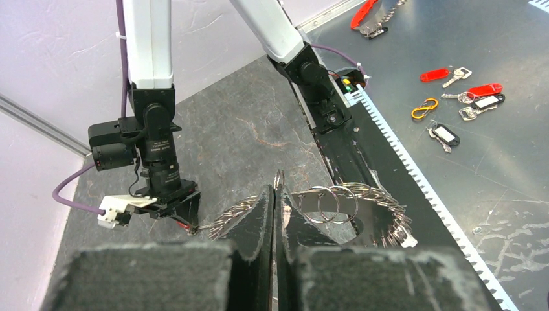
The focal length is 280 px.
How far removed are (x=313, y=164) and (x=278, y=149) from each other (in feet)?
0.300

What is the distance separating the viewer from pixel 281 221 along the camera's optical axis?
0.096 meters

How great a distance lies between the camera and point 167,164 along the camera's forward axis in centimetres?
45.6

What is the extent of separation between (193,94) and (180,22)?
201mm

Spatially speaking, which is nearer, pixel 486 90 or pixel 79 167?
pixel 486 90

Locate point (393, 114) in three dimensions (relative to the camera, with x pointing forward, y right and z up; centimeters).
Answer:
(51.4, 21.2, 7.7)

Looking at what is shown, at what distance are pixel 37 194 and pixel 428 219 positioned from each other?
93.4 cm

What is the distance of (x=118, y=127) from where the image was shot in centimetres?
42.0

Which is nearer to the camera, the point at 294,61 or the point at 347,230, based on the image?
the point at 347,230

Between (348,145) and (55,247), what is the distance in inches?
30.51

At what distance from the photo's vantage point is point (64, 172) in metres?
0.851

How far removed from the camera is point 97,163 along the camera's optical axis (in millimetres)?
413

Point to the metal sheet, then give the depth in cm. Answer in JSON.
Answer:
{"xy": [505, 168], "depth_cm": 38.9}

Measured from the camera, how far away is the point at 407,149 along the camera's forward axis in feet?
1.526

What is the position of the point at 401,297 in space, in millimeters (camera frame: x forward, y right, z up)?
(30, 13, -15)

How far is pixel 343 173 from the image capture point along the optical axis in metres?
0.491

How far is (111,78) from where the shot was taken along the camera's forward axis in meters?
0.786

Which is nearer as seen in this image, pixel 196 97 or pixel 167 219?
pixel 167 219
